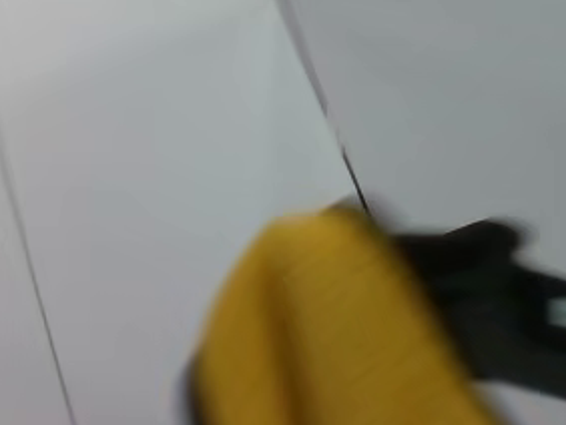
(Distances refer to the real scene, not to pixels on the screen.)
The Euclidean distance from pixel x=99, y=121 to pixel x=83, y=367 measures 19.4 centimetres.
The actual distance between pixel x=163, y=33 and pixel x=19, y=63 is close to 16.5 centimetres.
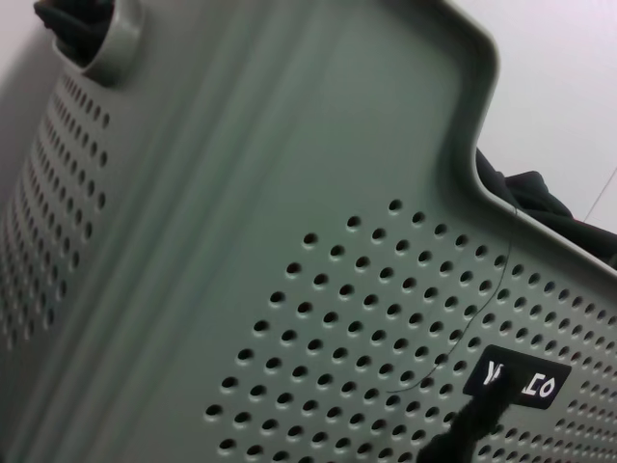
The Euclidean distance from pixel x=167, y=260 to the box wall near x=290, y=242 measures 3.5 centimetres.
The actual distance between pixel x=232, y=320 and pixel x=601, y=70 is close to 49.3 centimetres.
